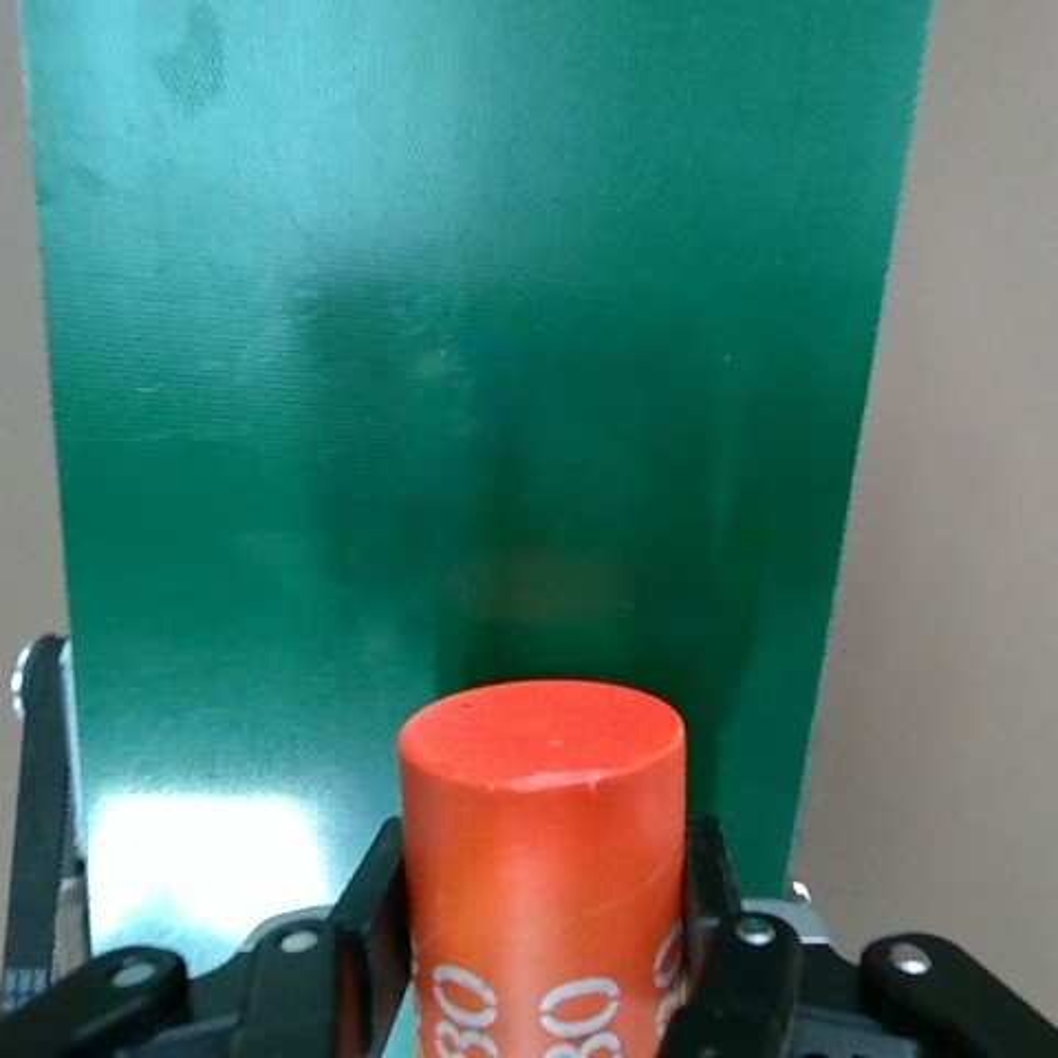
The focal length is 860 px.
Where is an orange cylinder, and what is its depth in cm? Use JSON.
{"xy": [543, 783], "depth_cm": 11.7}
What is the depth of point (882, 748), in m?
0.266
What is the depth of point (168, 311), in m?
0.145
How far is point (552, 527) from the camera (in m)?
0.161
